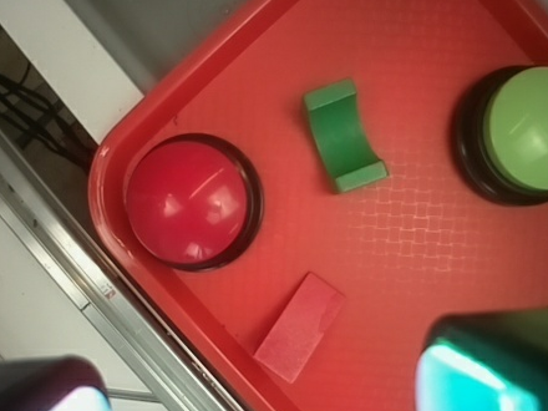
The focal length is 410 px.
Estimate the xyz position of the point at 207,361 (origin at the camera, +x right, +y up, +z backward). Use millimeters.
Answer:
(-43, -101, -259)

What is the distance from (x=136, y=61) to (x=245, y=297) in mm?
171

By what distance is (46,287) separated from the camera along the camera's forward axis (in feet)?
0.897

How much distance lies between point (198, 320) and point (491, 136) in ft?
0.666

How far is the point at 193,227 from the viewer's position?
0.231 metres

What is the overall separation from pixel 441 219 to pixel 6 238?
11.53 inches

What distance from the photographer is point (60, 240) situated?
24.9 cm

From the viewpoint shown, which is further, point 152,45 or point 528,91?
point 152,45

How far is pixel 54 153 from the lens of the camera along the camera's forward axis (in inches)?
10.71

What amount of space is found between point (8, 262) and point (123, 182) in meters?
0.104

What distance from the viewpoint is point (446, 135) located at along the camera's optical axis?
0.260 m

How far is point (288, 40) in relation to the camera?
0.869ft

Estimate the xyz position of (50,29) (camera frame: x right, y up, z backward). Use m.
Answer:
(-0.151, 0.120, -0.274)

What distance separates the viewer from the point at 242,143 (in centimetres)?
26.6

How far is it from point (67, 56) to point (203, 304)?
0.621 ft

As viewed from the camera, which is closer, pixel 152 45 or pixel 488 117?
pixel 488 117

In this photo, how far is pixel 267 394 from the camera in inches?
10.05

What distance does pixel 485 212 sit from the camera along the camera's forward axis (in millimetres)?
259

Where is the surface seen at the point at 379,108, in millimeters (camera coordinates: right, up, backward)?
(66, 61, -262)

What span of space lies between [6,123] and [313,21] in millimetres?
216
